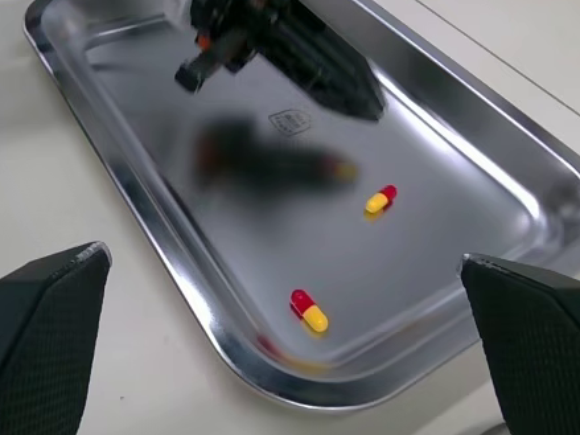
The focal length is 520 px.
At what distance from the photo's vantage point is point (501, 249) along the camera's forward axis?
0.857 feet

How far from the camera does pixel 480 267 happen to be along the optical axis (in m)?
0.100

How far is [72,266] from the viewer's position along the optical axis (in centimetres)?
8.1

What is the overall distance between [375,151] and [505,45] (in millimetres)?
163

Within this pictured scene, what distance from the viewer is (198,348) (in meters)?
0.212

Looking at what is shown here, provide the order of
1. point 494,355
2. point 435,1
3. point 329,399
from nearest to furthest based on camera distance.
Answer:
point 494,355
point 329,399
point 435,1

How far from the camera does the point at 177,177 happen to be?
0.266 m

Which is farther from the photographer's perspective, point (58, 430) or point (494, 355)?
point (494, 355)

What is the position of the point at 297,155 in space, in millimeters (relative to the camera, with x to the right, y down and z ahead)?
(4, -34, 288)

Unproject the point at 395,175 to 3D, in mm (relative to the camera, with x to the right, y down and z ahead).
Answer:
(57, -23, 288)

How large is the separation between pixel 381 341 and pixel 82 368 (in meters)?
0.154

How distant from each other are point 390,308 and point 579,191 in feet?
0.379

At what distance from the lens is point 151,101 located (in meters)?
0.301

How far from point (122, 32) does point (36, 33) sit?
5.8cm

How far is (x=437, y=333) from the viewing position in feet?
0.674

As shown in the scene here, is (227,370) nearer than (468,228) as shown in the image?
Yes

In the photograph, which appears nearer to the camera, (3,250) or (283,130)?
(3,250)

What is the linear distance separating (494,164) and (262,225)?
0.135 meters

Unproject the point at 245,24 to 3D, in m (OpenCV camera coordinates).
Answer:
(-0.022, -0.093, 0.248)

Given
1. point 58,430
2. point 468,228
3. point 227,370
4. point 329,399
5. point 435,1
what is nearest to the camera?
point 58,430

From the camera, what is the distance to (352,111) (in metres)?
0.269

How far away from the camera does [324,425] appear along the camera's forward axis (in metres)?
0.198

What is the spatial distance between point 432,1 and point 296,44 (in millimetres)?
210
